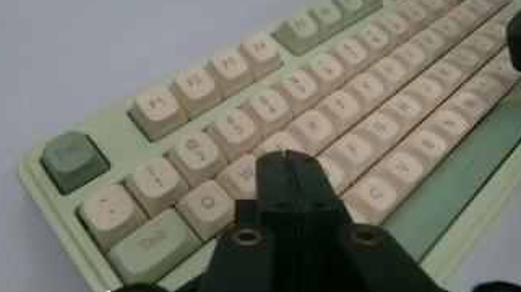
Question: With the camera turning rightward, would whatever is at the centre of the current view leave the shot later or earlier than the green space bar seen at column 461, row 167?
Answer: earlier

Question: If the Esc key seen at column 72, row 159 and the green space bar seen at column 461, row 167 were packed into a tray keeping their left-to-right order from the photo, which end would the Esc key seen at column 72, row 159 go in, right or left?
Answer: left

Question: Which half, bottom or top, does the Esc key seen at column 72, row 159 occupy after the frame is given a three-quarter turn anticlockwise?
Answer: top

